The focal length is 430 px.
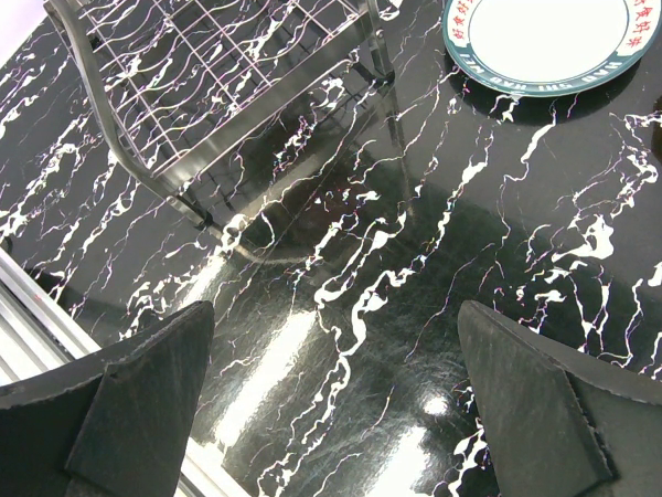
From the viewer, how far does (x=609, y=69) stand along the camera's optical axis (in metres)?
0.393

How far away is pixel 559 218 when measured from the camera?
0.377m

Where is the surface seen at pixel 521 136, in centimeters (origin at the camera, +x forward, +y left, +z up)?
(41.3, -18.4, 10.8)

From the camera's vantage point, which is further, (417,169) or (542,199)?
(417,169)

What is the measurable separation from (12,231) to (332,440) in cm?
48.8

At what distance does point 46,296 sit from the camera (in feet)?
1.655

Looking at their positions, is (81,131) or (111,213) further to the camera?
(81,131)

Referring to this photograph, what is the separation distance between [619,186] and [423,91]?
211 mm

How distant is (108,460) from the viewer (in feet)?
0.268

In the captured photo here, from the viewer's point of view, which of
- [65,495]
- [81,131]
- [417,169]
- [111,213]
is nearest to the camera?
[65,495]

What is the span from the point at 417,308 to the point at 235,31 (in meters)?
0.435

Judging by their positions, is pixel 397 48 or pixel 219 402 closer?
pixel 219 402

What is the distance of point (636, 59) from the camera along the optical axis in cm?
38.3

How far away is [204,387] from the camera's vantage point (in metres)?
0.414

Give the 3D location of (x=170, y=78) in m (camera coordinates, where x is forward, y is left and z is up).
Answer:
(0.572, 0.211, 0.223)

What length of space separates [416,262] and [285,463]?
21.2 centimetres

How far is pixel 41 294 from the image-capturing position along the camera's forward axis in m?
0.508

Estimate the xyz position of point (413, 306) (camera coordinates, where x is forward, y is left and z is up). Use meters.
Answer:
(0.386, -0.074, -0.052)

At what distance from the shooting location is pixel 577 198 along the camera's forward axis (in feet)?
1.243

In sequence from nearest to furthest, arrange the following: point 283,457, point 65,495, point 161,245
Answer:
point 65,495
point 283,457
point 161,245

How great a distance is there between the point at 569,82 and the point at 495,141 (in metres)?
0.085

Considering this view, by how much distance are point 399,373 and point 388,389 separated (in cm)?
1.6

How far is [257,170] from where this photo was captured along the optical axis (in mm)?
484
